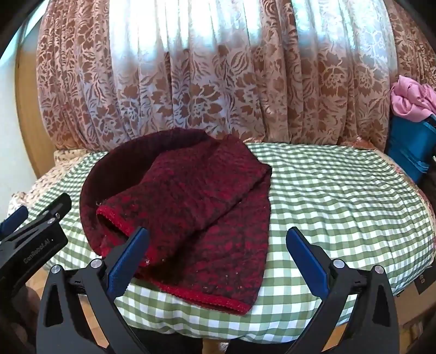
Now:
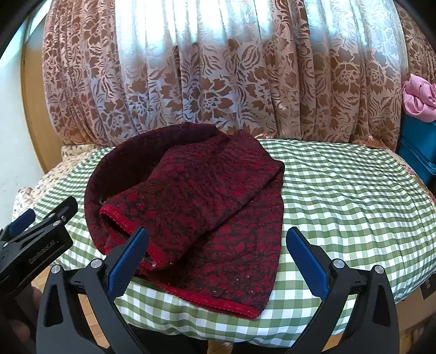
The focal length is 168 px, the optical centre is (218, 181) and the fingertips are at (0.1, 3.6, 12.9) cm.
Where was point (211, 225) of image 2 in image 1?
[201, 225]
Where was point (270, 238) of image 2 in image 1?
[258, 237]
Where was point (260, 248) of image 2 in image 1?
[248, 246]
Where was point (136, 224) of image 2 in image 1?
[130, 224]
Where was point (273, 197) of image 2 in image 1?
[261, 199]
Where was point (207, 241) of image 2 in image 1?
[197, 241]
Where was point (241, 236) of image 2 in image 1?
[230, 235]
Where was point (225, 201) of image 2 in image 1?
[214, 203]
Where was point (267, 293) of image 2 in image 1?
[256, 289]
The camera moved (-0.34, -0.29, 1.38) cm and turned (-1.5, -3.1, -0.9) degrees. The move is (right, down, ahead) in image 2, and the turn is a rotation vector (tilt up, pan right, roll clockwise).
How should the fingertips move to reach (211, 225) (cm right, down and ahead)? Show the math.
Same point in image 1: (201, 225)
Lens distortion: small
Without the rotation = (201, 225) rotated by (1.5, 3.1, 0.9) degrees = (210, 220)
Parallax in y = 220 - 225 = -5 px, too small to triangulate
Depth ≈ 25.3 cm
Right of the camera = (x - centre x) × depth / focal length = (211 - 218) × 25.3 / 168 = -1.1 cm
Down from the camera = (y - centre y) × depth / focal length = (225 - 181) × 25.3 / 168 = 6.6 cm
From the fingertips = (right, down, depth) - fingertips = (-1.1, 6.6, 25.3) - (0.1, 3.6, 12.9) = (-1.2, 3.0, 12.4) cm
Between the fingers? no
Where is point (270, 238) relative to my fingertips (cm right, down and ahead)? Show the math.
Same point in image 1: (258, 237)
Lens distortion: small
Without the rotation = (258, 237) rotated by (1.5, 3.1, 0.9) degrees = (266, 234)
Parallax in x = 266 - 270 = -4 px, too small to triangulate
Depth ≈ 22.6 cm
Right of the camera ≈ 7.6 cm
Down from the camera ≈ 8.3 cm
From the fingertips = (right, down, depth) - fingertips = (7.6, 8.3, 22.6) - (0.1, 3.6, 12.9) = (7.5, 4.7, 9.7) cm
Between the fingers? no
